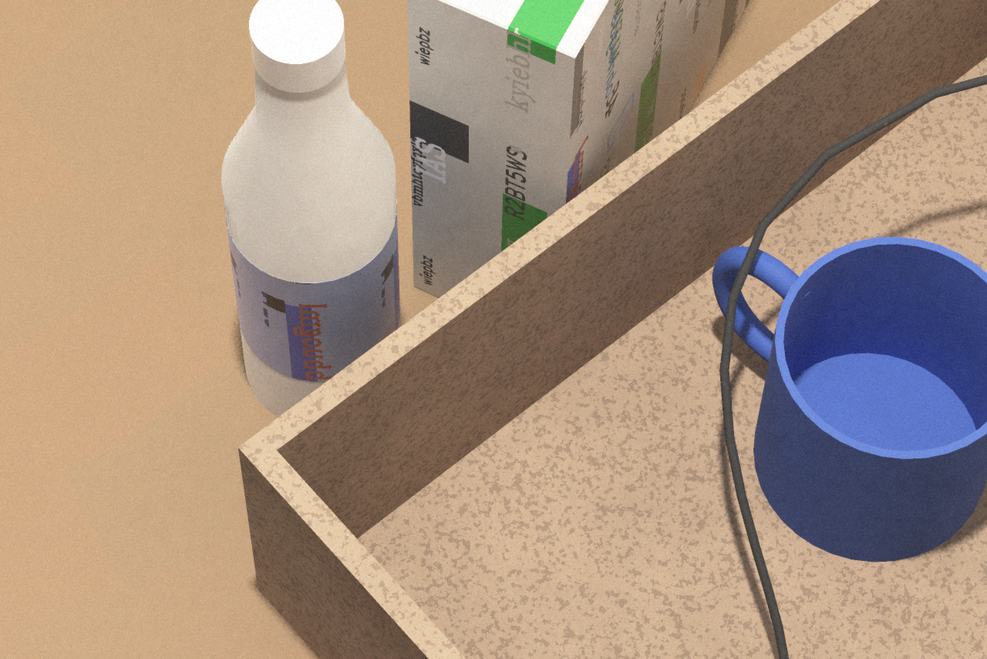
**Question:** Depth of the bottle located at 308,210 from the viewer? Answer in meters.
**Answer:** 1.04 m.

**Question:** So how far is the bottle located at 308,210 from the mug located at 875,383? Answer in meters.
**Answer:** 0.26 m.

**Question:** depth from camera for the mug located at 875,383
Answer in meters.
**Answer:** 1.18 m.

**Question:** The point at 821,473: less than 2 m from camera? (Y/N)
**Answer:** Y.

**Question:** camera to the point at 461,488 distance pls
Answer in meters.
**Answer:** 1.16 m.

**Question:** Please estimate how far the point at 821,473 lies from the point at 442,224. Answer in meters.
**Answer:** 0.17 m.

**Question:** Please report the distance between the lens and the point at 480,420. Answer in meters.
**Answer:** 1.15 m.

**Question:** Does the point at 173,645 lie beyond 0.86 m of the camera? (Y/N)
**Answer:** Y.

